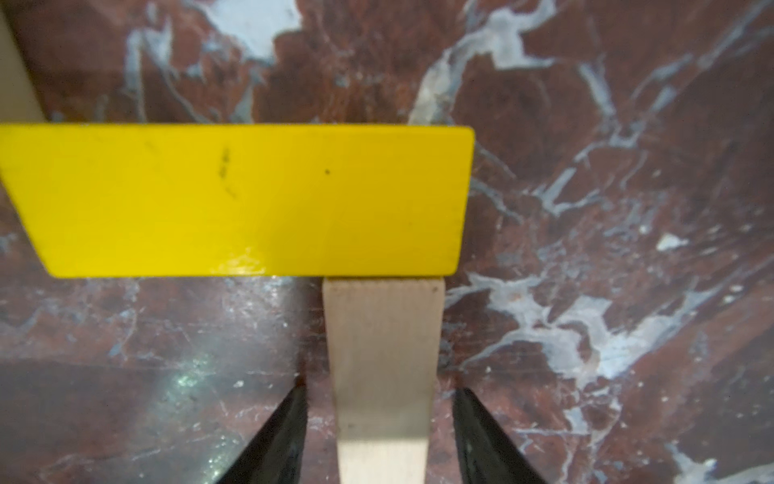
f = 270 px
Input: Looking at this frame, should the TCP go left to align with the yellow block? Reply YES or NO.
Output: YES
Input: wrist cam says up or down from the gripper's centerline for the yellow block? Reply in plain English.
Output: Up from the camera's view.
